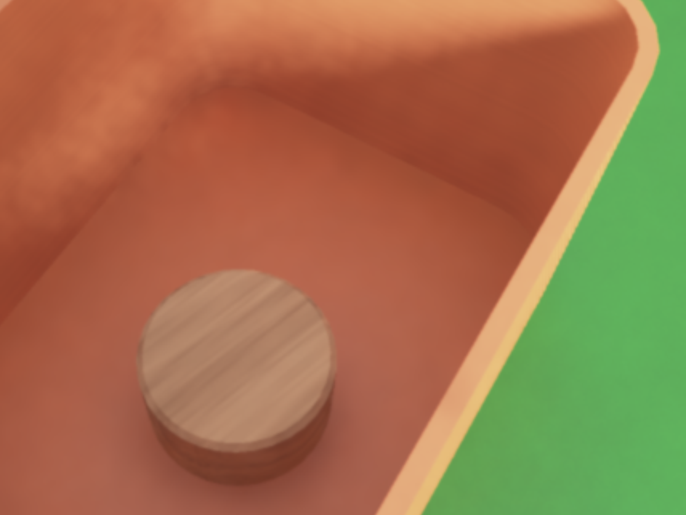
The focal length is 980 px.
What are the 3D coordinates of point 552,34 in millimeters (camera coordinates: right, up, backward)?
(41, 44, -199)

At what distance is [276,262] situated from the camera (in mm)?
238

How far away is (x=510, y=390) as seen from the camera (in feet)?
0.748

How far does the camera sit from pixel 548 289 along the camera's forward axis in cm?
24.2

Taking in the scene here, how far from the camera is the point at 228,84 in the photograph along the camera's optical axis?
0.867 ft

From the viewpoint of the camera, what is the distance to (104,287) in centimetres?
23.1

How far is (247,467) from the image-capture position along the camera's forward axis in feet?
0.649

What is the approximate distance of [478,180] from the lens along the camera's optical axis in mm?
246

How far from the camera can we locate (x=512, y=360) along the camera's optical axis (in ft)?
0.761

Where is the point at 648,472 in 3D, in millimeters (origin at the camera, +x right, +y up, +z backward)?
(67, -48, -220)
